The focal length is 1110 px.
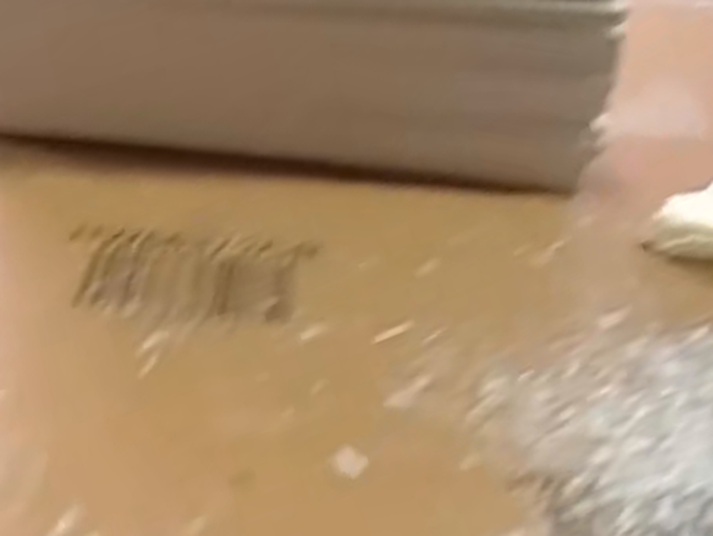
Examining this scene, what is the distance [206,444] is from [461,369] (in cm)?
19.0

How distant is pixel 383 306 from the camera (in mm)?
814

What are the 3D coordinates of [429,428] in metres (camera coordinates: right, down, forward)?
(0.045, 0.101, 0.704)

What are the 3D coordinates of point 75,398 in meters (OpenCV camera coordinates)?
(-0.178, 0.083, 0.689)

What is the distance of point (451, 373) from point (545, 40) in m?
0.318

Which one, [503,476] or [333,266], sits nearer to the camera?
[503,476]

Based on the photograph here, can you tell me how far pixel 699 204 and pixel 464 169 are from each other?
0.196 m

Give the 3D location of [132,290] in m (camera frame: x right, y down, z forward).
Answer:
(-0.163, 0.016, 0.794)

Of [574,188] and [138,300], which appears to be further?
[574,188]

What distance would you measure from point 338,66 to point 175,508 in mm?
476

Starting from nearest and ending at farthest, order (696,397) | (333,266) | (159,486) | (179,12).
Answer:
1. (159,486)
2. (696,397)
3. (333,266)
4. (179,12)

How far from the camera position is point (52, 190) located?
2.991ft

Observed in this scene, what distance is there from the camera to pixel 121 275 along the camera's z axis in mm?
811

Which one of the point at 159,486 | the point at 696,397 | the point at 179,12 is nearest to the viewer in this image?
the point at 159,486

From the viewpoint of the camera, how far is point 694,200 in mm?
963

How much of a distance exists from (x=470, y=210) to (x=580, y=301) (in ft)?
0.540

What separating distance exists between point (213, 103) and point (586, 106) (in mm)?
321

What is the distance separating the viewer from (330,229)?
90.1 centimetres

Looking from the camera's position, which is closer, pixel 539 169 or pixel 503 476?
pixel 503 476

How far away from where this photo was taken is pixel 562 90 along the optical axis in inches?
37.10

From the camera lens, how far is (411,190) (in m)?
0.989

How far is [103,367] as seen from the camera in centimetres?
71.9

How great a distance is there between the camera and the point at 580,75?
0.932m
